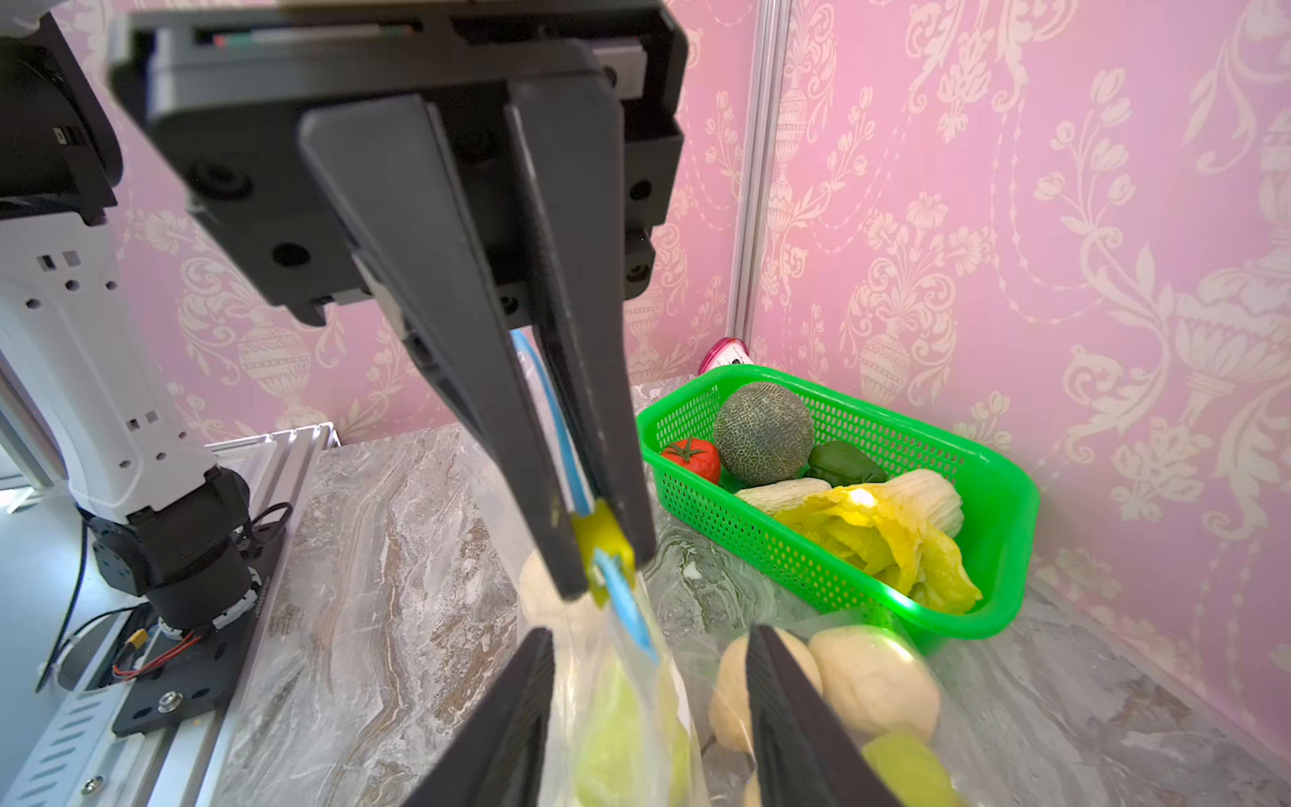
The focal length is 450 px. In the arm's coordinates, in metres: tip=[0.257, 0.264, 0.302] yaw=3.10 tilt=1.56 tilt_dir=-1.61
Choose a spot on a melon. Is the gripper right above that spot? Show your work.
Melon: pixel (762, 432)
Where the gripper would land: (649, 654)
Offset right in the image ≈ 0.132 m
Offset up in the image ≈ 0.377 m
Image right, in the arm's axes = (cos(yaw), sin(yaw)) = (cos(3.10), sin(3.10)) = (-0.999, 0.042)
Image up, in the arm's axes = (-sin(yaw), cos(yaw)) = (-0.042, -0.999)
Move = offset right · image right + offset up · image up = 0.132 · (-0.999, 0.042) + 0.377 · (-0.042, -0.999) = (-0.148, -0.371) m
Target = tip + move = (0.257, 0.264) + (-0.148, -0.371) = (0.109, -0.107) m
Length of the move = √((-0.148)² + (-0.371)²) = 0.399 m
Lined up (within 0.02 m)? 0.399 ≥ 0.02, so no
